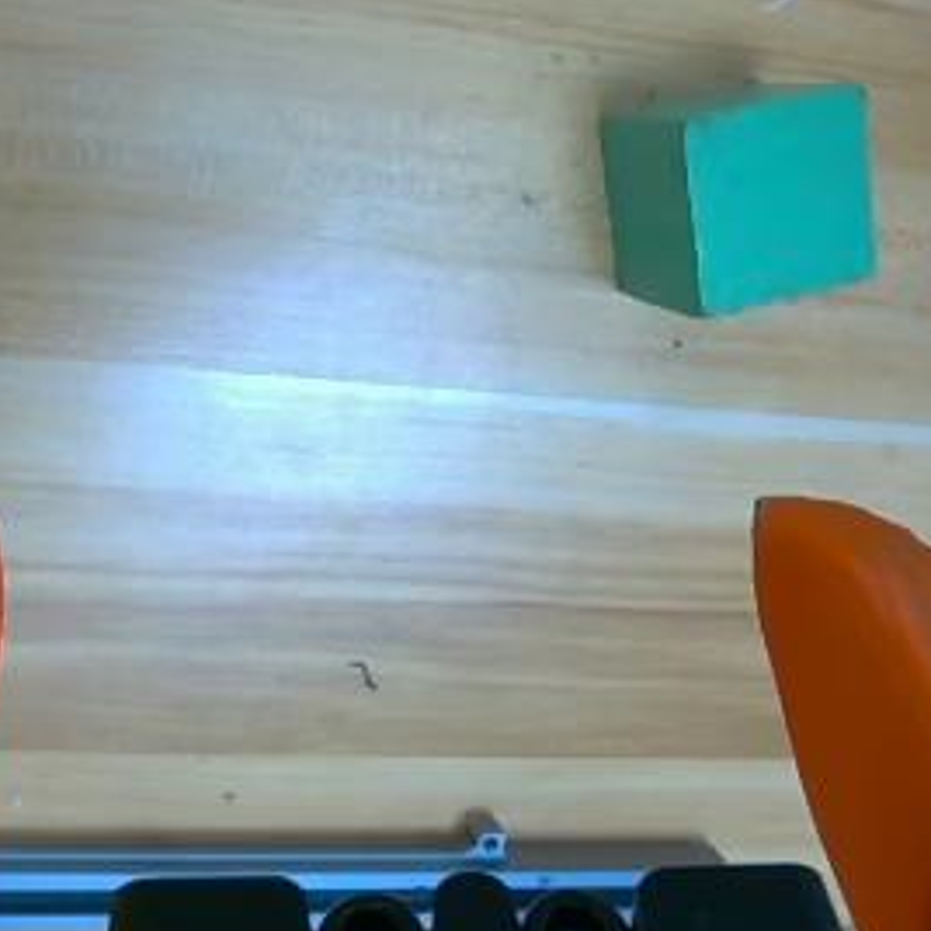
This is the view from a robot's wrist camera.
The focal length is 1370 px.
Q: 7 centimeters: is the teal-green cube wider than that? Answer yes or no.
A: No.
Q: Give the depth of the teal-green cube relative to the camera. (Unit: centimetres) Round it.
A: 27
